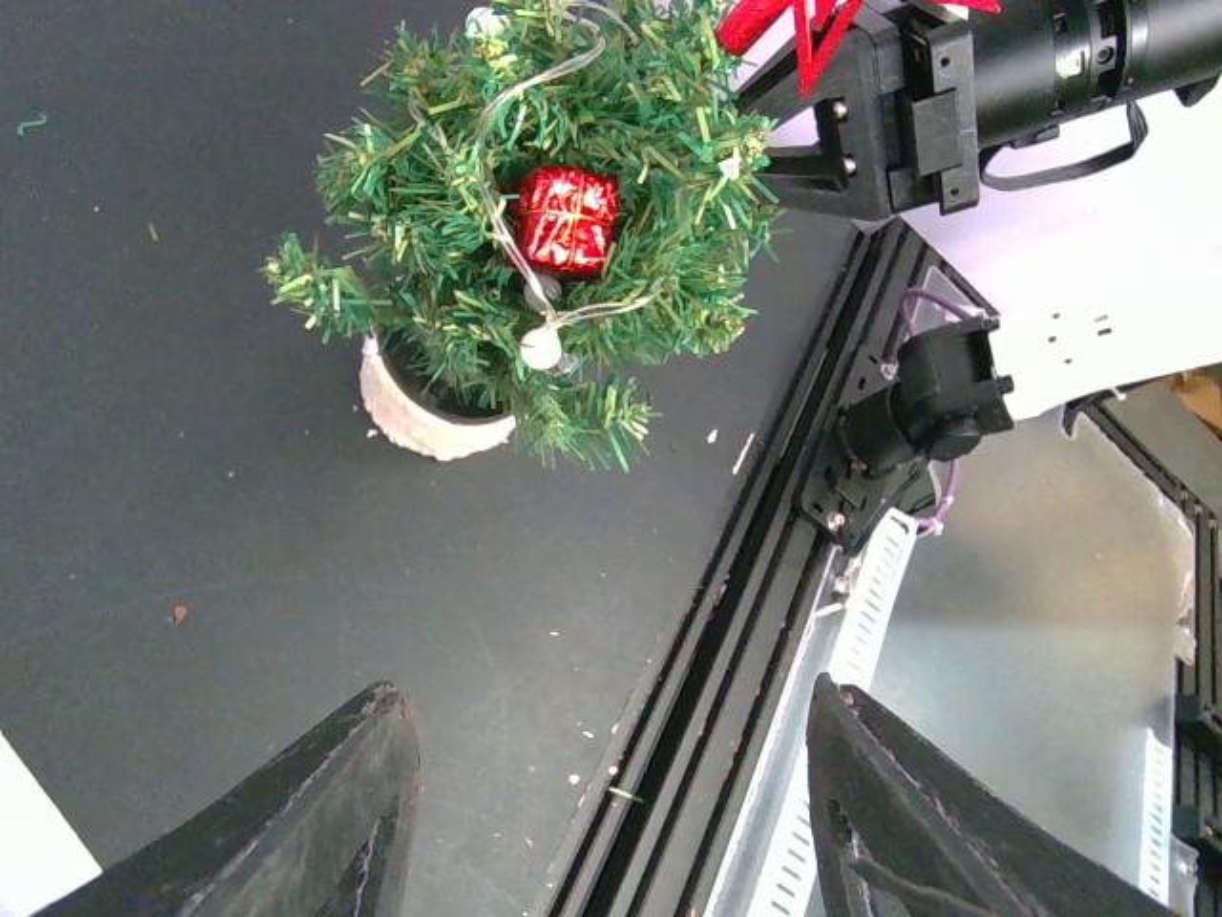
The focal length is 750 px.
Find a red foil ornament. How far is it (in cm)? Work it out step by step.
Pixel: (566, 205)
Edge pixels: (568, 167), (568, 277)
Size in pixels = 277 - 167 = 110 px
Real size ≈ 3.8 cm
Distance from the camera = focal length × real size / size in pixels = 750 × 3.8 / 110 = 25.9 cm
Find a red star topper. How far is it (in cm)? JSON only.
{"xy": [736, 33], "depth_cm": 23.2}
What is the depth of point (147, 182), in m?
0.429
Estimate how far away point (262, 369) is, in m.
0.425
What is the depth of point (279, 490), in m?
0.408
